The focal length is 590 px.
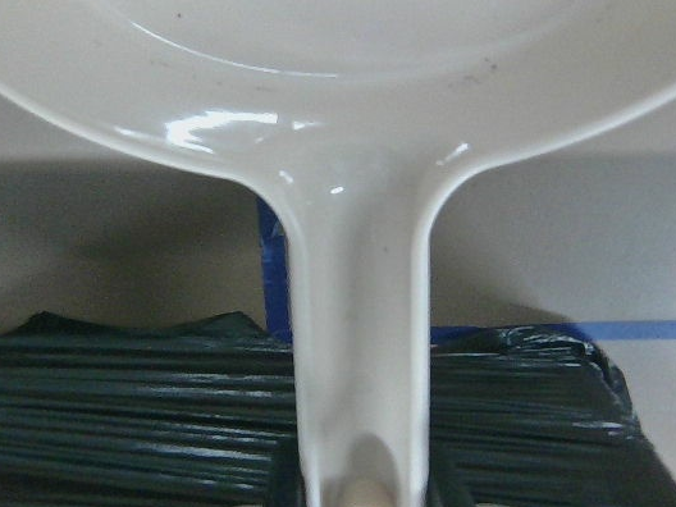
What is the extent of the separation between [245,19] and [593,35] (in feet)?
0.294

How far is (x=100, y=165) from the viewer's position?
21.4 cm

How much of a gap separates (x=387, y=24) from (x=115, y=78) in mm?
73

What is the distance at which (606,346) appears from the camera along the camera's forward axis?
0.845ft

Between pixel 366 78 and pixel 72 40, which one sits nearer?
pixel 72 40

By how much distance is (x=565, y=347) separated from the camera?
0.805ft

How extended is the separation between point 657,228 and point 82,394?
0.738 ft

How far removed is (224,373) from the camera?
0.224 meters

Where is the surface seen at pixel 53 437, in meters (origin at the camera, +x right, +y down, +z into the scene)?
(-0.096, 0.062, 0.196)

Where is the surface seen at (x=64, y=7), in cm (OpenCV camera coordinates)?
(-6.6, -6.0, 14.3)

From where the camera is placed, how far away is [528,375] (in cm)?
23.0

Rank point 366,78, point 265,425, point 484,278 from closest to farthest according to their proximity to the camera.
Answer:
point 366,78 → point 265,425 → point 484,278

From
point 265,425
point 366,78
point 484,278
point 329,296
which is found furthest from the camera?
point 484,278

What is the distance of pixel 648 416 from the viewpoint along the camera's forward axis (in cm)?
27.8

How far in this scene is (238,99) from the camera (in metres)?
0.146

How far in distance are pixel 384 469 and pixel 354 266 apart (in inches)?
1.90

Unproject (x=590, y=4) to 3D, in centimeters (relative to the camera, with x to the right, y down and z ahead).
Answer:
(6.5, -6.4, 15.7)

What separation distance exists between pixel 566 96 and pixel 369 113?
4.6 centimetres

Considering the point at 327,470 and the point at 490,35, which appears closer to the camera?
the point at 327,470

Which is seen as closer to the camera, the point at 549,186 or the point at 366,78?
the point at 366,78

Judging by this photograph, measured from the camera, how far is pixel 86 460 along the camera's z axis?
188 mm

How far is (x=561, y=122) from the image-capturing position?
13.6 cm

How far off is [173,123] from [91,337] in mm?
139
